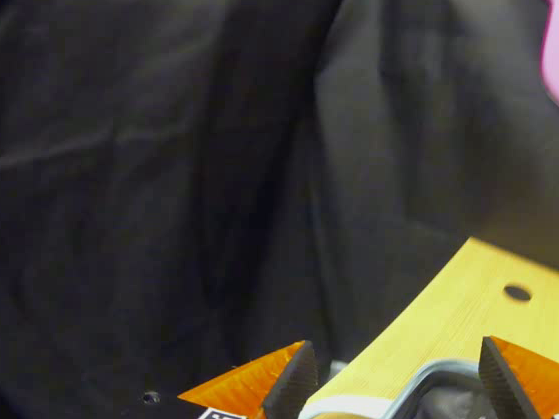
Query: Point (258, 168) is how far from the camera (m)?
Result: 0.691 meters.
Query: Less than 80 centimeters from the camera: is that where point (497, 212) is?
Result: Yes.
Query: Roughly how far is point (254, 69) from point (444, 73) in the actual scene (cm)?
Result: 35.8 centimeters.
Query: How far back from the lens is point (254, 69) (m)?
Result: 0.571 meters.
